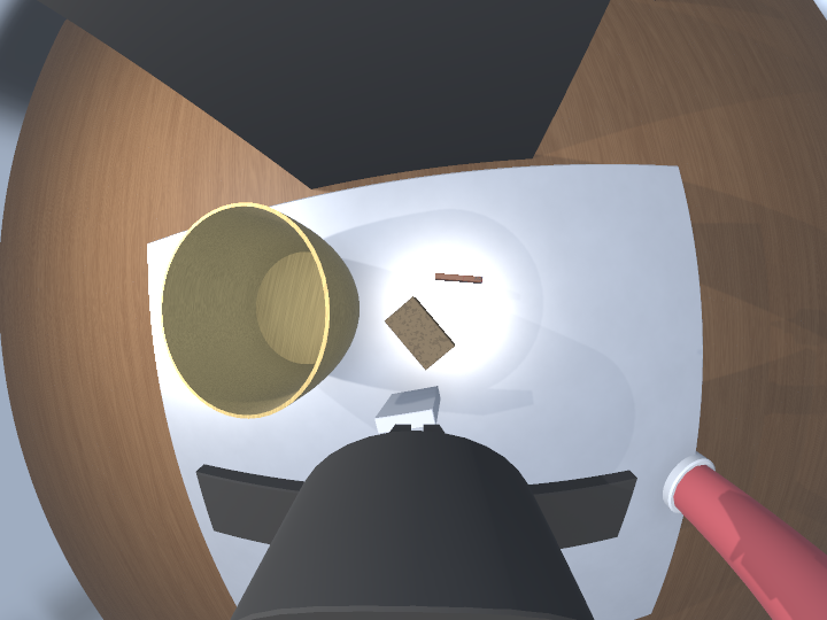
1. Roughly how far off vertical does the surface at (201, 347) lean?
3 degrees
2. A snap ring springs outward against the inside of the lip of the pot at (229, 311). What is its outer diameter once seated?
17.3 cm
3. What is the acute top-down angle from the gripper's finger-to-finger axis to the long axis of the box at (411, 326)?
49 degrees
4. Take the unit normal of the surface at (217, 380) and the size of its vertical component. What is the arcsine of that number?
2 degrees
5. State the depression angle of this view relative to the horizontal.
83 degrees
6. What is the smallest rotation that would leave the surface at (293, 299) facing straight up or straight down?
0 degrees
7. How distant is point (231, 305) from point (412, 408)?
23.9 cm
